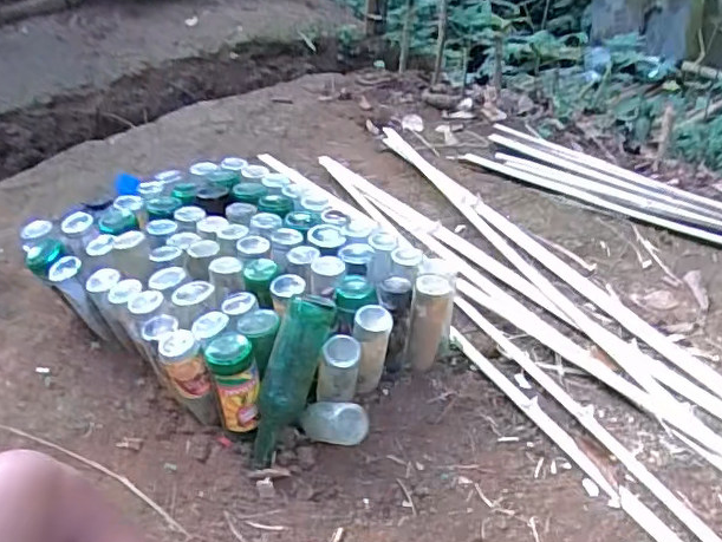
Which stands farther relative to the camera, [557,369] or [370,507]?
[557,369]

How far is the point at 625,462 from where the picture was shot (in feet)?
3.442

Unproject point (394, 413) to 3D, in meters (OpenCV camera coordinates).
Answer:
(0.056, 0.243, 1.113)

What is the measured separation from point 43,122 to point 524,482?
90.18 inches

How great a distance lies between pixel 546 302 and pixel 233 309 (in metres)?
0.667

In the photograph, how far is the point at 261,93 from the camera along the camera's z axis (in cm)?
257.3

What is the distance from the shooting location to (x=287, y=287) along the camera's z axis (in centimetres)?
112.3

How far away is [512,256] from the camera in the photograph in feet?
4.999

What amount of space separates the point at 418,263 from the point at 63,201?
1.236 metres

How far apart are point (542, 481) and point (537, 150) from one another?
3.914 feet

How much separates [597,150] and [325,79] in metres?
1.179

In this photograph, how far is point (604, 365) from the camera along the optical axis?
4.014 feet

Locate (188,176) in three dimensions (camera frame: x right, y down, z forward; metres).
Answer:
(-0.379, -0.206, 1.486)

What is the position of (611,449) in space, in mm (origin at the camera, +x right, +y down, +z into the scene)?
(410, 292, 1065)

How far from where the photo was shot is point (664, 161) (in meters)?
1.985

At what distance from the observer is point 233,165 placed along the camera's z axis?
1555 mm

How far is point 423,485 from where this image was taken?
100.3cm

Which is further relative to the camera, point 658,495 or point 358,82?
point 358,82

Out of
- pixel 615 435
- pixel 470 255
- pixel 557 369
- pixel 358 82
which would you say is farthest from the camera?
pixel 358 82

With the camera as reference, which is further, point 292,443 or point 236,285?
point 236,285

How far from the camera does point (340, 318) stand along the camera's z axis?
42.60 inches

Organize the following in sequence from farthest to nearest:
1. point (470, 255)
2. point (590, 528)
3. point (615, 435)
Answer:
point (470, 255)
point (615, 435)
point (590, 528)

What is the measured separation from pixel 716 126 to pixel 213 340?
1999 millimetres
